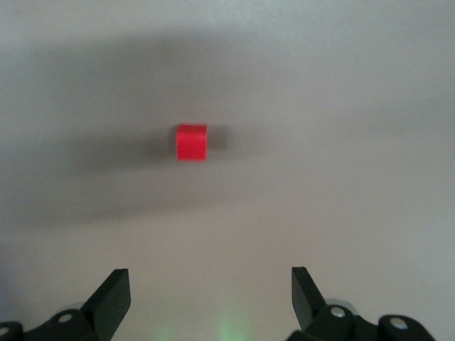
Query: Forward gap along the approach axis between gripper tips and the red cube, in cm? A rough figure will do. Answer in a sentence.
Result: The fingertips would draw level with the red cube after a forward move of 17 centimeters.
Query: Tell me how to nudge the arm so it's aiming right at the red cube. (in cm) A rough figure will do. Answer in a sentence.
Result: Getting the TCP in line with the red cube takes 3 centimeters left and 8 centimeters up.
